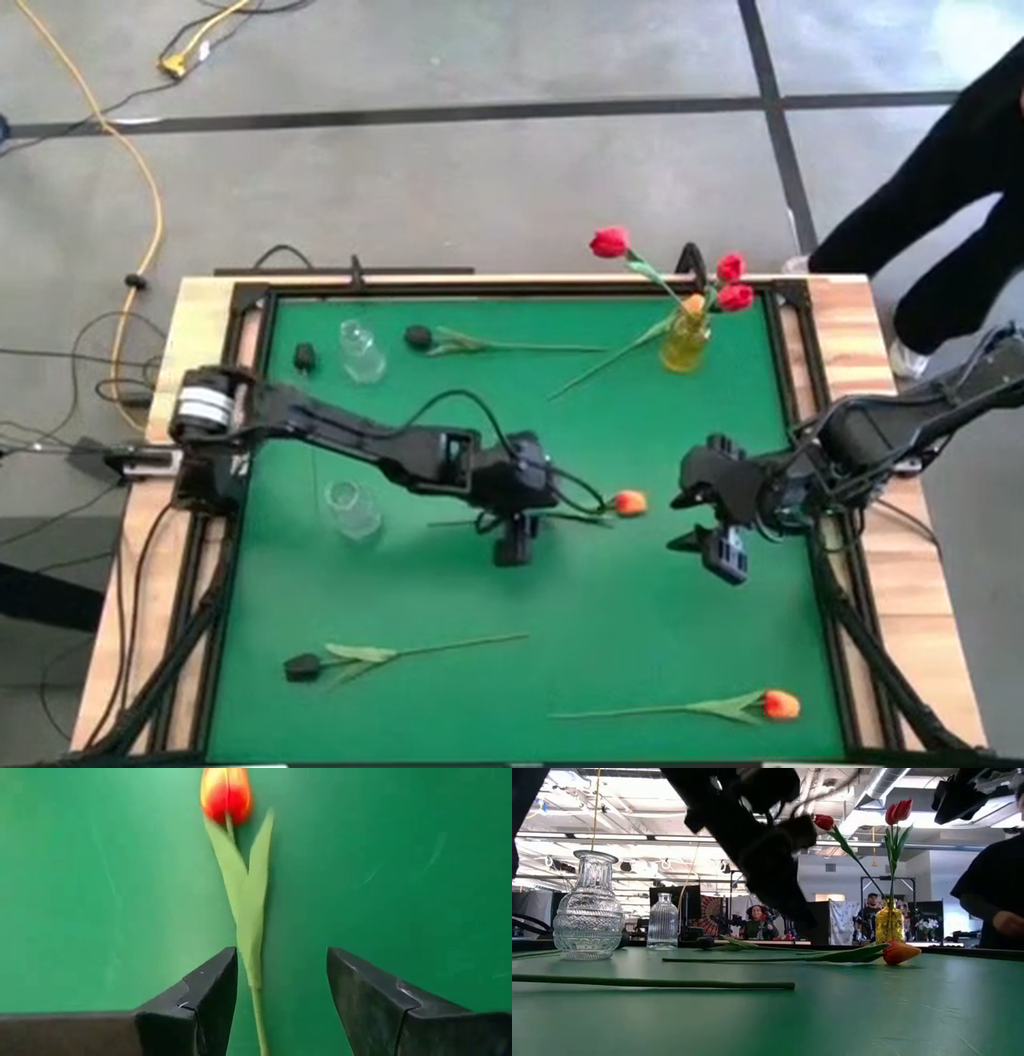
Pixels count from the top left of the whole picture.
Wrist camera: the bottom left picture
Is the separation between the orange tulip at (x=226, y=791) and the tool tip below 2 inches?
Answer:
No.
